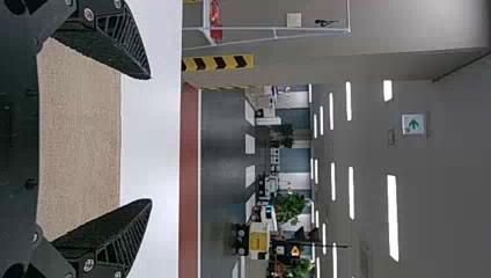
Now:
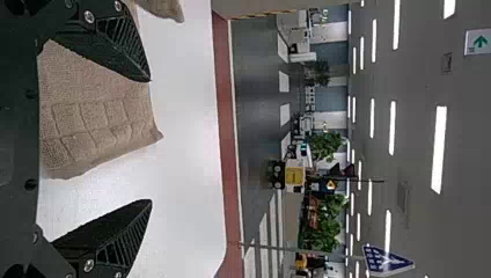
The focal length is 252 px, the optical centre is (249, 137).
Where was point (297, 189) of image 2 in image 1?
[261, 256]
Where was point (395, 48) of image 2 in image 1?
[349, 119]
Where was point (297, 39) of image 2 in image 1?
[263, 105]
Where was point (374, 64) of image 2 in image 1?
[332, 131]
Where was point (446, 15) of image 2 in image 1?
[386, 99]
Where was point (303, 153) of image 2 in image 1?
[268, 215]
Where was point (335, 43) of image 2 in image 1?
[298, 109]
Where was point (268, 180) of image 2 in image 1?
[231, 245]
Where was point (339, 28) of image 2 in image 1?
[301, 97]
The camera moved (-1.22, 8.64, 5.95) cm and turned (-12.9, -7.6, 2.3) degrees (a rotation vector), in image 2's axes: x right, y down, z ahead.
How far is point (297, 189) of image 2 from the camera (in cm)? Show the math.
Same point in image 1: (261, 256)
Lens distortion: small
Without the rotation = (261, 256) rotated by (12.9, 7.6, -2.3) degrees = (296, 192)
Disparity in y = 192 - 189 = 3 px, too small to triangulate
Depth by eye ≈ 553.1 cm
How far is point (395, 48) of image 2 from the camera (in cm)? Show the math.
Same point in image 1: (349, 119)
Lens distortion: small
Without the rotation = (349, 119) rotated by (12.9, 7.6, -2.3) degrees = (394, 51)
Disparity in y = 51 - 48 = 3 px, too small to triangulate
Depth by eye ≈ 564.7 cm
